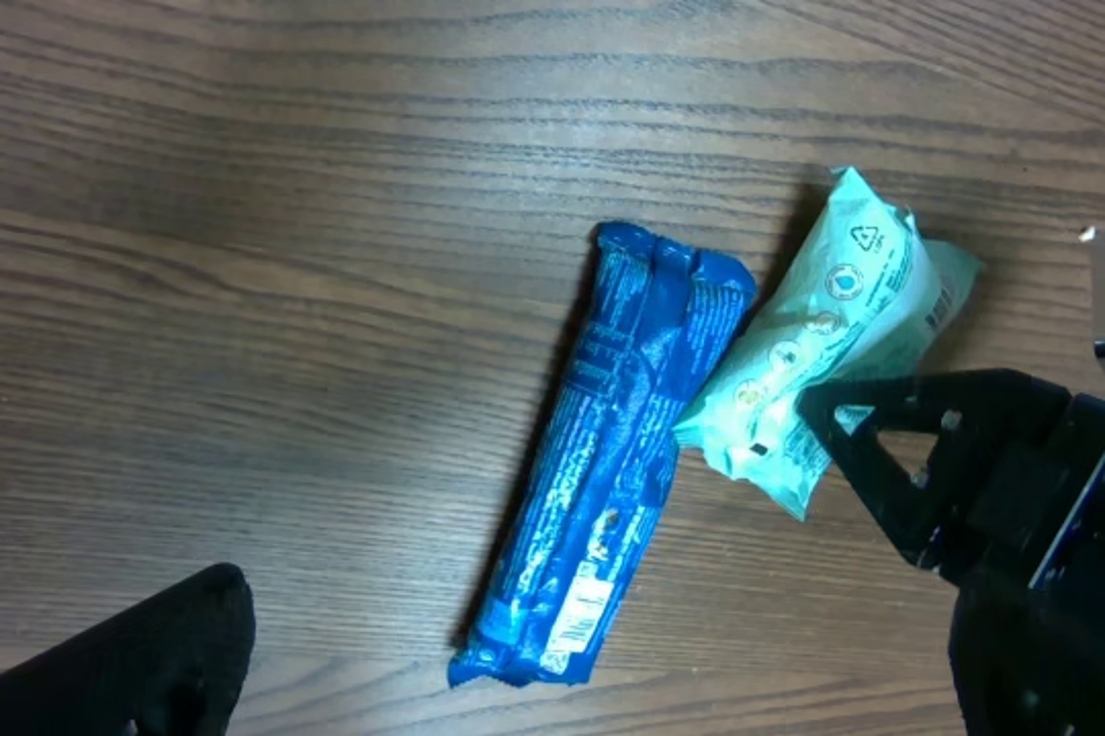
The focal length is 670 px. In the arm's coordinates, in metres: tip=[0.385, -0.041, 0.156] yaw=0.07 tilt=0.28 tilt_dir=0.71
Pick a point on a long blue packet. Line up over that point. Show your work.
Long blue packet: at (674, 289)
Where the gripper would land: (490, 337)
Gap right in the picture ≈ 0.064 m
Gap up in the picture ≈ 0.020 m
Picture right, in the arm's axes = (cos(yaw), sin(yaw)) = (cos(0.07), sin(0.07)) = (0.998, 0.070)
Picture up, in the arm's axes = (-sin(yaw), cos(yaw)) = (-0.070, 0.998)
Move = gap right * picture right + gap up * picture up = 0.064 * (0.998, 0.070) + 0.020 * (-0.070, 0.998) = (0.062, 0.024) m
New position = tip + move = (0.385, -0.041) + (0.062, 0.024) = (0.447, -0.017) m
Distance to move = sqrt(0.062^2 + 0.024^2) = 0.066 m
Lined up to begin with (within 0.02 m)? 0.066 >= 0.02, so no
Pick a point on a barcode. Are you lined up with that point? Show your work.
Barcode: at (942, 309)
Where the gripper would land: (490, 337)
Gap right in the picture ≈ 0.172 m
Gap up in the picture ≈ 0.010 m
Picture right, in the arm's axes = (cos(yaw), sin(yaw)) = (cos(0.07), sin(0.07)) = (0.998, 0.070)
Picture up, in the arm's axes = (-sin(yaw), cos(yaw)) = (-0.070, 0.998)
Move = gap right * picture right + gap up * picture up = 0.172 * (0.998, 0.070) + 0.010 * (-0.070, 0.998) = (0.171, 0.022) m
New position = tip + move = (0.385, -0.041) + (0.171, 0.022) = (0.556, -0.019) m
Distance to move = sqrt(0.171^2 + 0.022^2) = 0.172 m
Lined up (within 0.02 m)? 0.172 >= 0.02, so no
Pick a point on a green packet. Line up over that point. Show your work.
Green packet: at (868, 297)
Where the gripper would land: (490, 337)
Gap right in the picture ≈ 0.132 m
Gap up in the picture ≈ 0.018 m
Picture right, in the arm's axes = (cos(yaw), sin(yaw)) = (cos(0.07), sin(0.07)) = (0.998, 0.070)
Picture up, in the arm's axes = (-sin(yaw), cos(yaw)) = (-0.070, 0.998)
Move = gap right * picture right + gap up * picture up = 0.132 * (0.998, 0.070) + 0.018 * (-0.070, 0.998) = (0.130, 0.027) m
New position = tip + move = (0.385, -0.041) + (0.130, 0.027) = (0.515, -0.014) m
Distance to move = sqrt(0.130^2 + 0.027^2) = 0.133 m
Lined up to begin with (within 0.02 m)? 0.133 >= 0.02, so no
